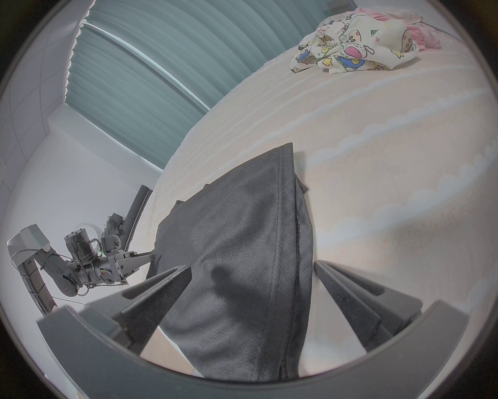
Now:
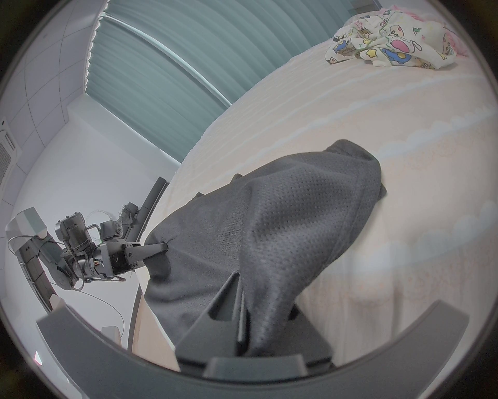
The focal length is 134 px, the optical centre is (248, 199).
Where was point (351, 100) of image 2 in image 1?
[299, 112]
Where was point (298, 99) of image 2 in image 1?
[261, 111]
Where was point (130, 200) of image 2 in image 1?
[114, 211]
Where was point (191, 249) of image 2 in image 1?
[174, 245]
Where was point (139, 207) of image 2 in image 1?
[124, 217]
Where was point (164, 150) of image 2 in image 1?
[145, 157]
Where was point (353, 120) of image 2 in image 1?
[296, 132]
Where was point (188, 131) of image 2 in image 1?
[169, 137]
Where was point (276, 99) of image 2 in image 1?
[245, 109]
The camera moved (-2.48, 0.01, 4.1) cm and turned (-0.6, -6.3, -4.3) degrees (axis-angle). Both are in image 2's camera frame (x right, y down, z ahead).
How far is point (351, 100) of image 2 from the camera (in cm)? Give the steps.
Match in image 1: (299, 112)
Lens distortion: too large to triangulate
Depth by eye ≈ 11.7 cm
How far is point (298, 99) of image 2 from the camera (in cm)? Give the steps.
Match in image 1: (261, 111)
Lens distortion: too large to triangulate
Depth by eye ≈ 21.4 cm
